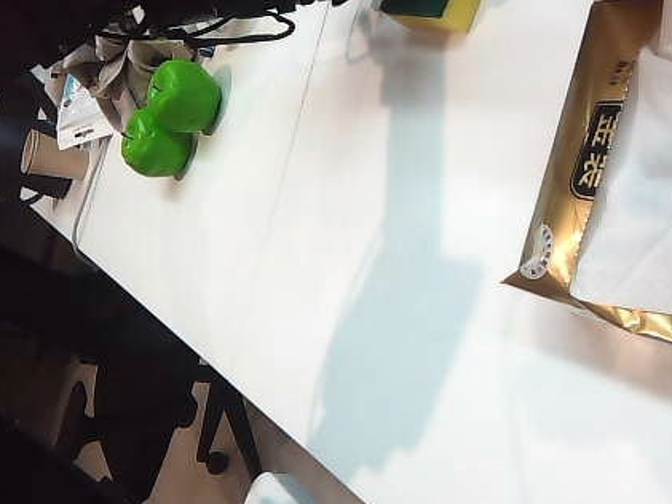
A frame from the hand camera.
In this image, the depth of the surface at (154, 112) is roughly 82 cm.
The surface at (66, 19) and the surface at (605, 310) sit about 35 cm from each other.
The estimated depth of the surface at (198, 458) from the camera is 239 cm.
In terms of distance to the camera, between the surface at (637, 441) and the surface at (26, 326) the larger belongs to the surface at (26, 326).
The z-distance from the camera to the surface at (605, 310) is 29 cm.
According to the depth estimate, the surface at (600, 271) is 29 cm from the camera.
